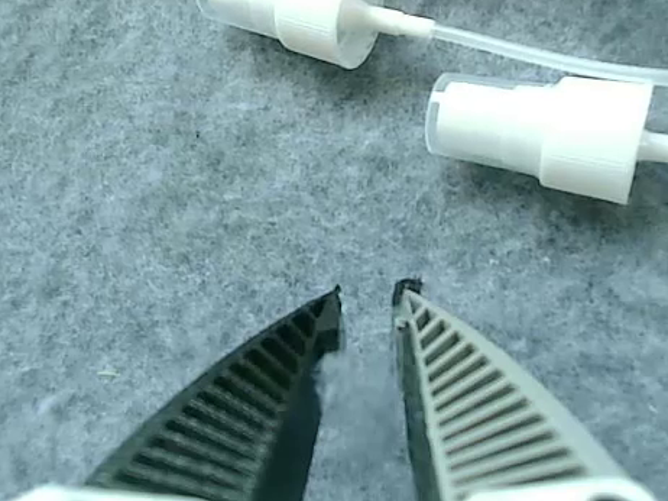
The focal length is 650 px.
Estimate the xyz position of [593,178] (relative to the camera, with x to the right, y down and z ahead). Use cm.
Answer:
(4.8, -1.3, 11.8)

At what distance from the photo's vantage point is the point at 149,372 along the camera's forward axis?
0.165 meters

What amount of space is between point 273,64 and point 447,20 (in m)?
0.044

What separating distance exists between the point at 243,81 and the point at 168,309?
0.196ft

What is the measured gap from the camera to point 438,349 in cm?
11.4

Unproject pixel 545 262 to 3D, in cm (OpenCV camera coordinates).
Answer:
(4.4, 0.3, 13.5)

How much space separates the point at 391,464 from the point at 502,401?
49 mm

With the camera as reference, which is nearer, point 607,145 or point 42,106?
point 607,145

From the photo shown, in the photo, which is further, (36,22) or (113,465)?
(36,22)

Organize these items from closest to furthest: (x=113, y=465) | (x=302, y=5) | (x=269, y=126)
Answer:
(x=113, y=465)
(x=302, y=5)
(x=269, y=126)

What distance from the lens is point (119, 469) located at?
89 millimetres

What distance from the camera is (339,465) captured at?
14.7 cm

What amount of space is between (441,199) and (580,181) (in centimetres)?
3.3

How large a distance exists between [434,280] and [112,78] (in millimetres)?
103

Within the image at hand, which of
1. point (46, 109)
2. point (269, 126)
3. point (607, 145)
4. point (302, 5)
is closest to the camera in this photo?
point (607, 145)

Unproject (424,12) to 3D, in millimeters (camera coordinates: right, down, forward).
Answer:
(21, -55, 149)

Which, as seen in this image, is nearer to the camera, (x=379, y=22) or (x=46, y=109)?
(x=379, y=22)

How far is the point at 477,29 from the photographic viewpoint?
145 millimetres

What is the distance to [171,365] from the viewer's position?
163mm

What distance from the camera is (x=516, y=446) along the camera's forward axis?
0.304ft

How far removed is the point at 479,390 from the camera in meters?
0.104

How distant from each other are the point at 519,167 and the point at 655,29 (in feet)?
0.140

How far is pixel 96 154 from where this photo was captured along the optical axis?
0.579ft
